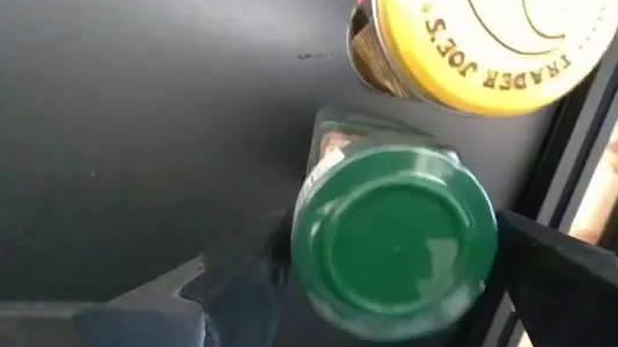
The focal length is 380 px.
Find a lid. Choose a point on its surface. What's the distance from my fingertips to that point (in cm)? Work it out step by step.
Where the fingertips would meet: at (395, 224), depth ~ 10.9 cm
Lid: at (498, 16), depth ~ 7.5 cm
Forward = object depth - fingertip depth = 7.5 - 10.9 = -3.4 cm
Right of the fingertips ~ 1.7 cm
Down from the fingertips ~ -4.7 cm
Total distance = sqrt(forward**2 + right**2 + down**2) = sqrt((-3.4)**2 + 1.7**2 + (-4.7)**2) = 6.0 cm
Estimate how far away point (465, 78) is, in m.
0.08
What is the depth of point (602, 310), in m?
0.07
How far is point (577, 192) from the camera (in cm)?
19.2
